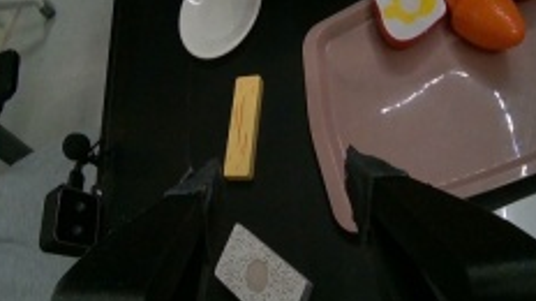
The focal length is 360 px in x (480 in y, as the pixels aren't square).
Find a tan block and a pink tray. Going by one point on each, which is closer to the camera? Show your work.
Tan block: pixel (248, 128), depth ~ 34.3 cm
Pink tray: pixel (430, 123), depth ~ 28.8 cm
Compare the depths: 28.8 < 34.3
Answer: pink tray
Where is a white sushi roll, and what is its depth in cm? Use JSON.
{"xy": [266, 281], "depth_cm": 28.1}
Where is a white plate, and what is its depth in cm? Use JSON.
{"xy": [220, 8], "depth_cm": 41.6}
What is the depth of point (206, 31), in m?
0.412
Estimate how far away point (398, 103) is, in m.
0.303
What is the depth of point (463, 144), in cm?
27.5
